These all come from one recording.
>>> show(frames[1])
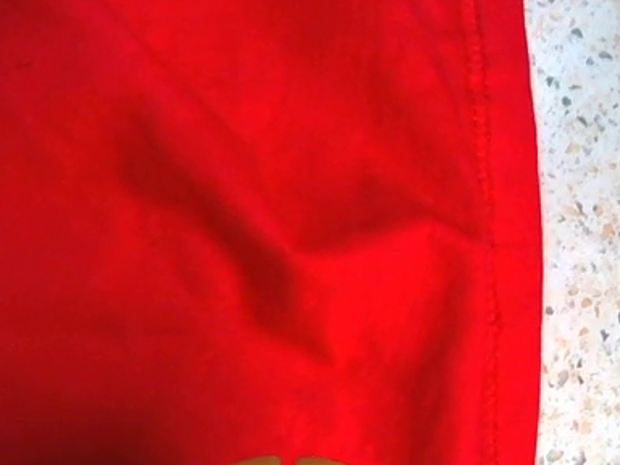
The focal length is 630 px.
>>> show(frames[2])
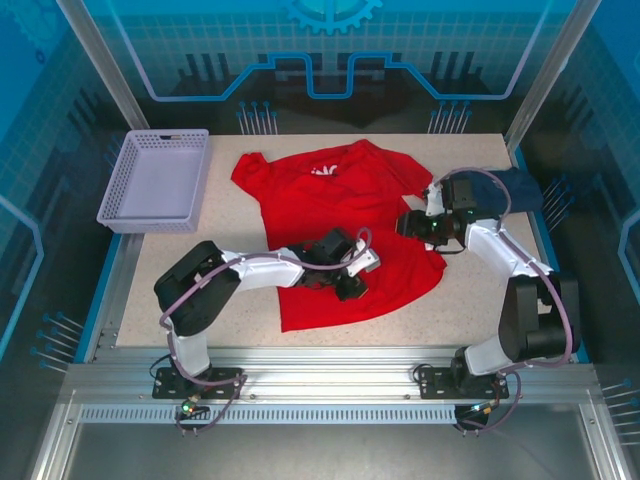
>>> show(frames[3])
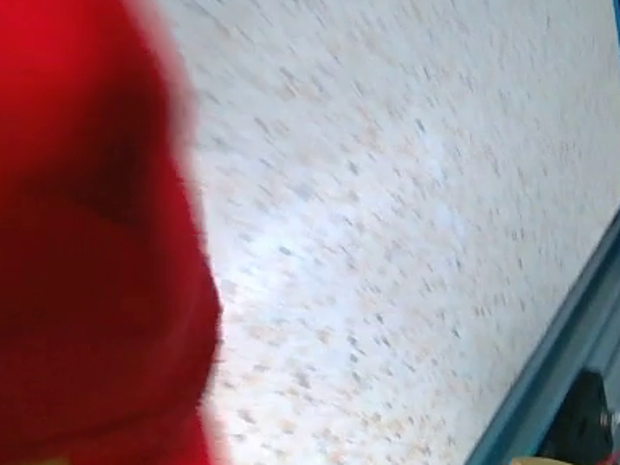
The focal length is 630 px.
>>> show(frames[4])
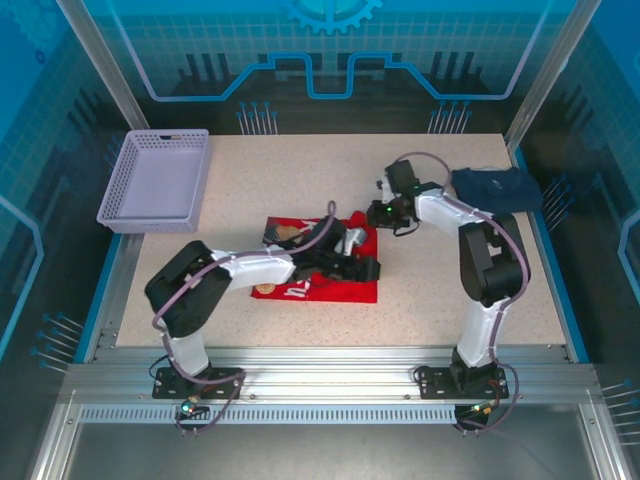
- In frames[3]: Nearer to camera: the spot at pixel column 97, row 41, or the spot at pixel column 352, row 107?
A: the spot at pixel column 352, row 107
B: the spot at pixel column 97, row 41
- B
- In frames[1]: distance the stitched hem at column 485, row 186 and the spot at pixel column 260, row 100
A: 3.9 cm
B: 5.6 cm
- B
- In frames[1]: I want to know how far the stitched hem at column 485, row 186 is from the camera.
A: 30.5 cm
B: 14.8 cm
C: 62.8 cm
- B
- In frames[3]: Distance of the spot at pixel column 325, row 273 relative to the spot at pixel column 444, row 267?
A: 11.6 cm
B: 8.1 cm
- B
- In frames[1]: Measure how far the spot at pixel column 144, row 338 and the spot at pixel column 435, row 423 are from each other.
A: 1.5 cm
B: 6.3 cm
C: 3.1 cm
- B
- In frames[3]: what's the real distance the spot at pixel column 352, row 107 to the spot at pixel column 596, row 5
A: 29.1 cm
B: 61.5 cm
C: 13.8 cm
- A
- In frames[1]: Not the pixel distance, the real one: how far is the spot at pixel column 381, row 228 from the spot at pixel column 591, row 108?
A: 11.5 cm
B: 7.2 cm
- B
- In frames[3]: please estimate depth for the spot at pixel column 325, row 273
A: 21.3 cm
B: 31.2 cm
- A
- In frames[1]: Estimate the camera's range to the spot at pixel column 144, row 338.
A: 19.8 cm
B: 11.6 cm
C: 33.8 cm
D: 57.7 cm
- B
